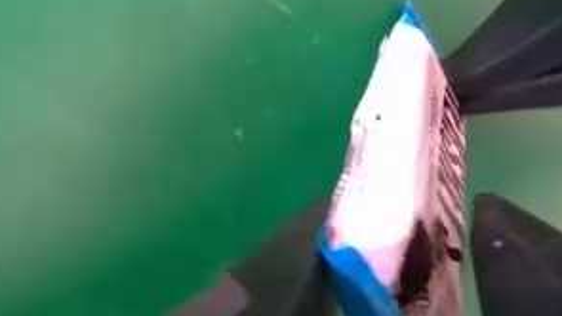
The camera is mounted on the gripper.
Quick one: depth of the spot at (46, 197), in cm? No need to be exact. About 10 cm.
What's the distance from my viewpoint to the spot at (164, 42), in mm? About 107 mm.
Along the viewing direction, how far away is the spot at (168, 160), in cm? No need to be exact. About 11 cm.
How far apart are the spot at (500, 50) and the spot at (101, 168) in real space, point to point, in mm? About 86 mm.
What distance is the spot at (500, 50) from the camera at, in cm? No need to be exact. About 13 cm.
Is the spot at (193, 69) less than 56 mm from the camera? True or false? False.
